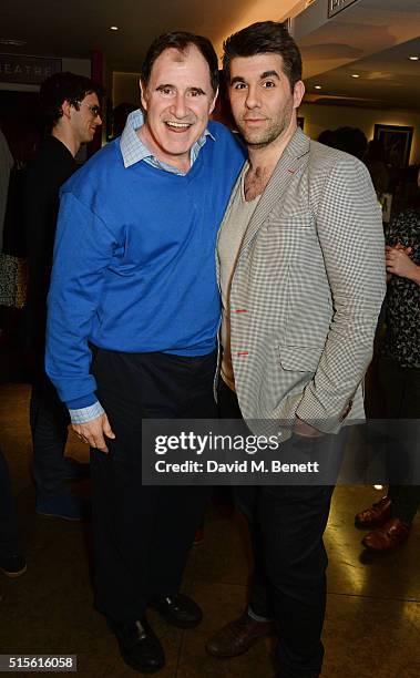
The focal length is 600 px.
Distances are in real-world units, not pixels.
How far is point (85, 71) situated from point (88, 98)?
7.72m

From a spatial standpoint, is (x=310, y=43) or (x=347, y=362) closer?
(x=347, y=362)

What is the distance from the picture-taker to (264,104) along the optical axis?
4.60 feet

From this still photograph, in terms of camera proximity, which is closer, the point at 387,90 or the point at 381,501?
the point at 381,501

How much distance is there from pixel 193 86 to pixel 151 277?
470 mm

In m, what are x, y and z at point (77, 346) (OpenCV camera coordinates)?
(-0.33, 0.02, 1.52)

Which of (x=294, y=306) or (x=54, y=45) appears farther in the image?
(x=54, y=45)

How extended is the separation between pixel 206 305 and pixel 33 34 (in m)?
7.22

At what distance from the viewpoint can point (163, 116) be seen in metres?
1.45

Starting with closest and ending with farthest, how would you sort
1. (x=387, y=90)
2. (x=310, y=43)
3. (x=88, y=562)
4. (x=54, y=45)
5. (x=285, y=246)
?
(x=285, y=246) < (x=88, y=562) < (x=310, y=43) < (x=54, y=45) < (x=387, y=90)

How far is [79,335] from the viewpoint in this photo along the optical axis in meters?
1.51

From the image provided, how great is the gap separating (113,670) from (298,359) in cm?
108

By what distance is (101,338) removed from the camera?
1581 mm

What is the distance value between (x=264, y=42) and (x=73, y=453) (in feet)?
7.18

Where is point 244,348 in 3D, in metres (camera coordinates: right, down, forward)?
(0.08, 0.02, 1.43)

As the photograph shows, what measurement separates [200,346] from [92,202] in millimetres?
485

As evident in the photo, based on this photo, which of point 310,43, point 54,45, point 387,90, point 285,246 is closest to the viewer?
point 285,246

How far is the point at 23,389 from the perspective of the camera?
382 centimetres

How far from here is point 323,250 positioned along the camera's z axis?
1.31 meters

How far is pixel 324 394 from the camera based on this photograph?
4.50 ft

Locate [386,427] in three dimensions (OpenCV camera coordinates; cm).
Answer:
(81, 40, 277)

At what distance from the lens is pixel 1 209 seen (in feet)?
7.95

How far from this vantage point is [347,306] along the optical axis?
4.36ft
